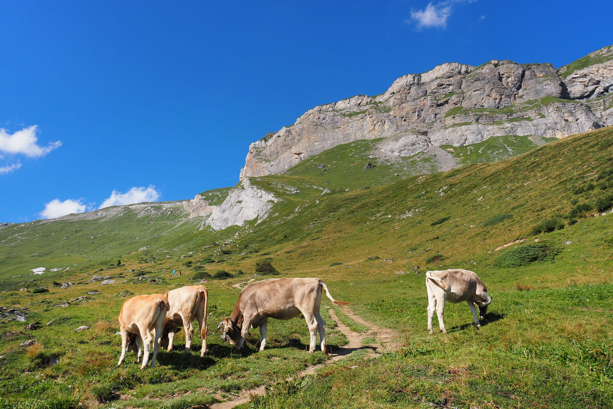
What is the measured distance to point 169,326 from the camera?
12357 millimetres

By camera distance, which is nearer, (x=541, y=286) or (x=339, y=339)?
(x=339, y=339)

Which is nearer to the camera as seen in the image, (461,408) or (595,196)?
(461,408)

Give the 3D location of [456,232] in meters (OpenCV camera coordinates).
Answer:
(23.12, 4.34, 46.06)

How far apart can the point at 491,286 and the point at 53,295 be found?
5628cm

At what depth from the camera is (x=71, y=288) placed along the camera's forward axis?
177 feet

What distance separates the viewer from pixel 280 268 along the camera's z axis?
5767 cm

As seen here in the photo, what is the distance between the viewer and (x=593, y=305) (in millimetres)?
12174

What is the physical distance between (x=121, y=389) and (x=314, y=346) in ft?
21.5

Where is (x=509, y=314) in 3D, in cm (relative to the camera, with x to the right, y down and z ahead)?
(871, 473, 1286)

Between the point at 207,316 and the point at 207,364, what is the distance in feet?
30.0

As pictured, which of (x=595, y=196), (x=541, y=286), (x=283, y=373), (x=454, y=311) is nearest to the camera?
(x=283, y=373)

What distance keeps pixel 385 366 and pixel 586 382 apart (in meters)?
4.11

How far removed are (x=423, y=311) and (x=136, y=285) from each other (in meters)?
45.8

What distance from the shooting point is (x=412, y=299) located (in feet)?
75.4

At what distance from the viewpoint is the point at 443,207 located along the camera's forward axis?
64782 millimetres

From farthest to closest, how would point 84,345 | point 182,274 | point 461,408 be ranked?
point 182,274, point 84,345, point 461,408

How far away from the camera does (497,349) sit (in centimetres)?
886

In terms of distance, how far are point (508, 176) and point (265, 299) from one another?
217 ft

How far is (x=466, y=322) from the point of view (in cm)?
1378

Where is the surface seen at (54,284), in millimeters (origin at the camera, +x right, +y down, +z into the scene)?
(-60833, 19490, 70144)

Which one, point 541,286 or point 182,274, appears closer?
point 541,286

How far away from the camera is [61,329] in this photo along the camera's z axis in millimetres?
15330
